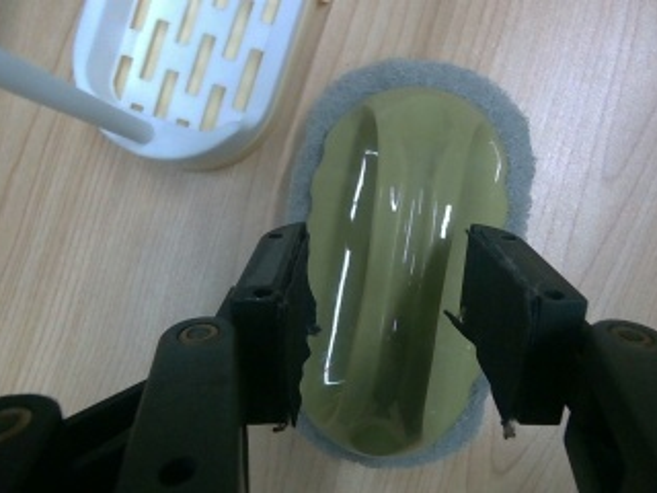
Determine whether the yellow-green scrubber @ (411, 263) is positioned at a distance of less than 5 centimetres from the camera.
No.
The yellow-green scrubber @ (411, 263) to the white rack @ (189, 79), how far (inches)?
I get 4.1 inches.
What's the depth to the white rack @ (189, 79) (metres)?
It's about 0.162 metres away.
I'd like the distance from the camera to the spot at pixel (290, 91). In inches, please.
It's roughly 6.7 inches from the lens.
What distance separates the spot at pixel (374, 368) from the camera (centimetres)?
About 13.0 centimetres.
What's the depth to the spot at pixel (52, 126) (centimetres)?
I'd estimate 18.2 centimetres.
